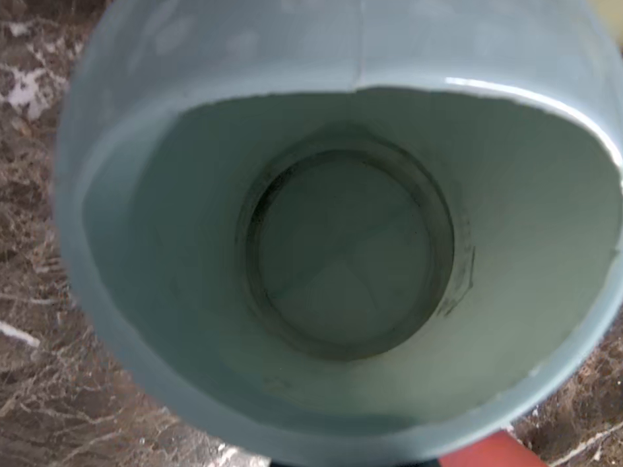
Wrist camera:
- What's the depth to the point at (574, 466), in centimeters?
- approximately 36.6 centimeters
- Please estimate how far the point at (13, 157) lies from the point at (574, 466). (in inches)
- approximately 18.4 inches
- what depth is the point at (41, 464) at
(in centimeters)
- approximately 29.5 centimeters
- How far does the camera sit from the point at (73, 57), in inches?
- approximately 11.2 inches
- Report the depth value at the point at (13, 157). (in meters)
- approximately 0.282 meters
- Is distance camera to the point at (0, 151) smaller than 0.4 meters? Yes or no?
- yes
